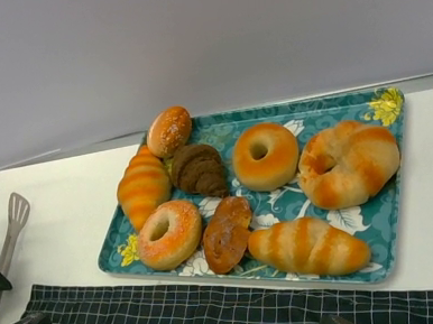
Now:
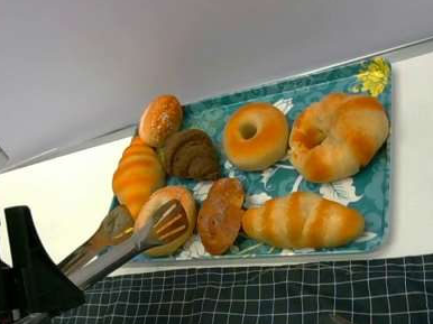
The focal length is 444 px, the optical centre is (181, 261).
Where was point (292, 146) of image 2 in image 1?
[301, 169]
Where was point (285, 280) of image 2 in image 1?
[288, 305]
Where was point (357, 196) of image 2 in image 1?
[364, 226]
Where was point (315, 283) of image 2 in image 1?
[318, 310]
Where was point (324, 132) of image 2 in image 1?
[335, 159]
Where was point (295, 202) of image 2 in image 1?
[303, 228]
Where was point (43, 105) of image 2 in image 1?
[50, 106]
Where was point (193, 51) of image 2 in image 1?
[207, 65]
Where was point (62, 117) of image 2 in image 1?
[68, 119]
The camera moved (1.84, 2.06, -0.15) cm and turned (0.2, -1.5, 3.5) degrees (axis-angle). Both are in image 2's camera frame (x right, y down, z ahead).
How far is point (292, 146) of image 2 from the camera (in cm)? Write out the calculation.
Match in image 1: (301, 169)
Lens distortion: small
With the camera's turn undone = (301, 169) rotated by (-0.2, 1.5, -3.5) degrees = (308, 162)
Disparity in x = 308 - 292 = 16 px
Pixels from centre = 308 - 181 = 127 px
Depth = (focal length * move right - pixels from centre * move ahead) / disparity = (444 * 1.84 - 127 * (-0.15)) / 16 = (816.96 - (-19.05)) / 16 = 836.01 / 16 = 52.3 cm
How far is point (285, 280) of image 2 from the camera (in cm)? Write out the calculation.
Match in image 1: (288, 305)
Lens distortion: small
With the camera's turn undone = (288, 305) rotated by (-0.2, 1.5, -3.5) degrees = (303, 300)
Disparity in y = 300 - 280 = 20 px
Pixels from centre = 300 - 261 = 39 px
Depth = (focal length * move down - pixels from centre * move ahead) / disparity = (444 * 2.06 - 39 * (-0.15)) / 20 = (914.64 - (-5.85)) / 20 = 920.49 / 20 = 46.0 cm
